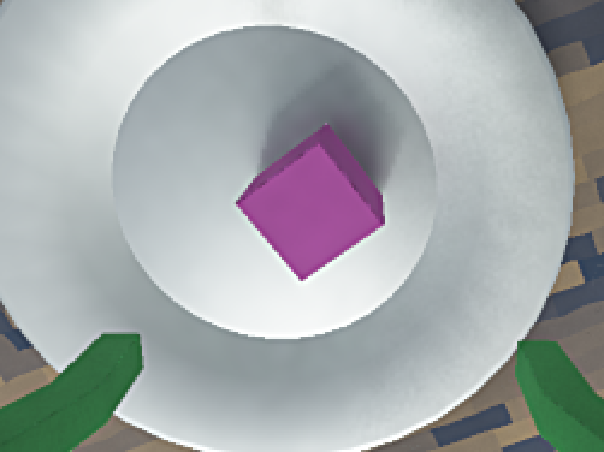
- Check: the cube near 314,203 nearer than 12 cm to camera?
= No
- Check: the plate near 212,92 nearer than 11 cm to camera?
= No
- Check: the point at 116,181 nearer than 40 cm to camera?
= Yes
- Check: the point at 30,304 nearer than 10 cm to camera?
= No
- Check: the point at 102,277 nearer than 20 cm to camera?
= No
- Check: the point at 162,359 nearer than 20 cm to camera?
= No
